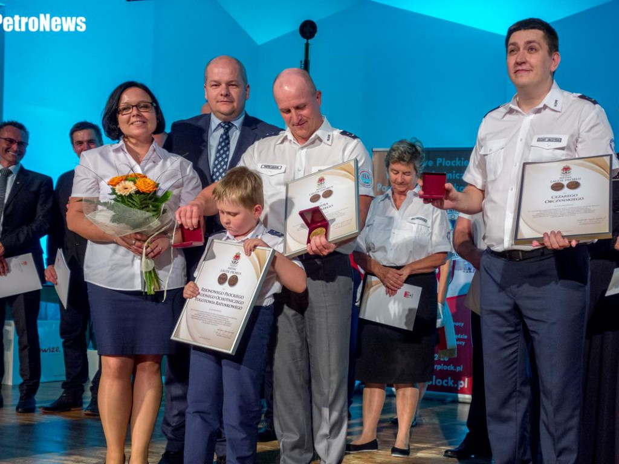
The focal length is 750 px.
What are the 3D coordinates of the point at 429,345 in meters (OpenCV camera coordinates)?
(0.65, 0.62, 4.09)

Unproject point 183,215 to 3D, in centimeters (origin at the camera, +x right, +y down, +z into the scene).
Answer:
(-47, -6, 279)

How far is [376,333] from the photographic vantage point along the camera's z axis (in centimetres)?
408

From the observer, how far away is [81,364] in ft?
16.8

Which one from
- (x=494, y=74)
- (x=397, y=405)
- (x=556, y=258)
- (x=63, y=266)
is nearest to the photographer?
(x=556, y=258)

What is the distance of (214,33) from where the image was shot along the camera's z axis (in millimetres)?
7262

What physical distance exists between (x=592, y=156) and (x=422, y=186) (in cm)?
56

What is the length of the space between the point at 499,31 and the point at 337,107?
1.61 m

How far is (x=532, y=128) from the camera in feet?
9.03

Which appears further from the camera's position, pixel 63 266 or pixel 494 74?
pixel 494 74

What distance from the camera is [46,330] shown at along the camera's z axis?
6.38m

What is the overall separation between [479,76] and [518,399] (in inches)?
169

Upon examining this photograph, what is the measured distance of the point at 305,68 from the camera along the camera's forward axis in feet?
20.6

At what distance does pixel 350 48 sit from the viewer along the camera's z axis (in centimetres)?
707

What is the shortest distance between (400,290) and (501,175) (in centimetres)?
132

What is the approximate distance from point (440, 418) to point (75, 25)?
491 cm

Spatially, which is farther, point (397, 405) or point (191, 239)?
point (397, 405)

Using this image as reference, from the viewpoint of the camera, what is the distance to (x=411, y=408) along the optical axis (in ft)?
13.3

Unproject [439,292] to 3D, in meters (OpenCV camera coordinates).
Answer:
(0.83, 0.38, 4.81)

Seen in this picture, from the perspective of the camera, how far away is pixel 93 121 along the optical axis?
282 inches

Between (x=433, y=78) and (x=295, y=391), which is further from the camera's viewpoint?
(x=433, y=78)

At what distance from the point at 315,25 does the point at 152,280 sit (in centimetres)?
439

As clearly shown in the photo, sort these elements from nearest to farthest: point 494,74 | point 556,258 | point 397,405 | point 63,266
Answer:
point 556,258, point 397,405, point 63,266, point 494,74
